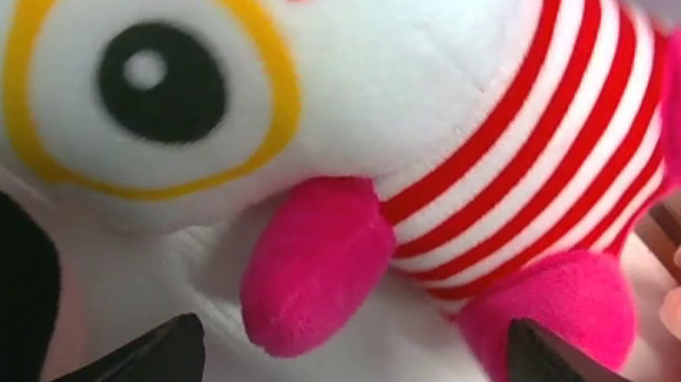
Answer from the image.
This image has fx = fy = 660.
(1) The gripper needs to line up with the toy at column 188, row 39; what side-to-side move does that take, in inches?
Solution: left by 0.9
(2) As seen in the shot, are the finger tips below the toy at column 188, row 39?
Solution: yes
